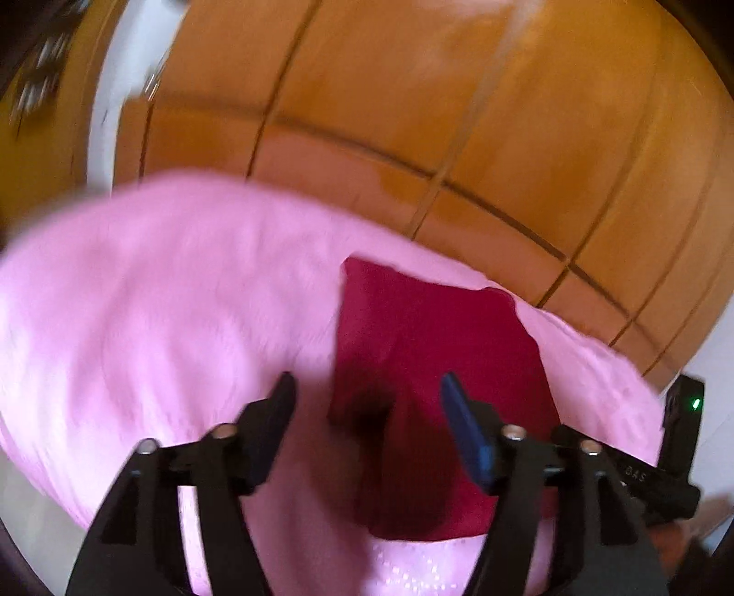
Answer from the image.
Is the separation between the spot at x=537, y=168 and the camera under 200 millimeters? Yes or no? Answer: no
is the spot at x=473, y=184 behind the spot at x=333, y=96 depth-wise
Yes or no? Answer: yes
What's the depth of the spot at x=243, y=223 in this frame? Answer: 327 millimeters
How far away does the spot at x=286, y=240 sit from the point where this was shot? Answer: 346 millimeters
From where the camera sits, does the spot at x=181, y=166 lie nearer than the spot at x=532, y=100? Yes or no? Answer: no
